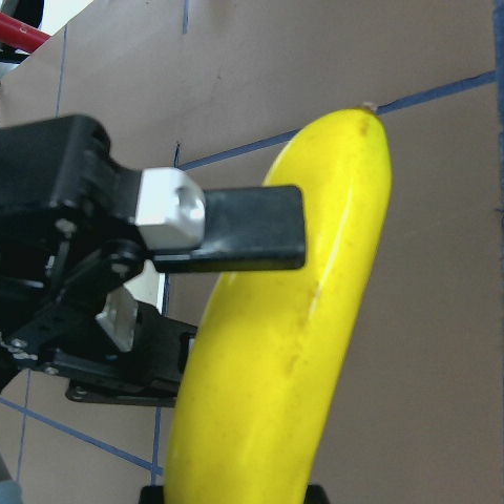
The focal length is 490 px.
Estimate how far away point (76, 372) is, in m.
0.195
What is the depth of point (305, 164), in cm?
13.5
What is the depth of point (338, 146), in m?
0.132
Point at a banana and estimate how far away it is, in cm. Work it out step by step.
Position in the image: (266, 359)
Edges: (214, 291), (351, 331)
Size in the image = sqrt((351 - 214)^2 + (331 - 291)^2) = 143 px
Real size: about 3.8 cm
Depth = focal length * real size / size in the image = 490 * 3.8 / 143 = 13.0 cm
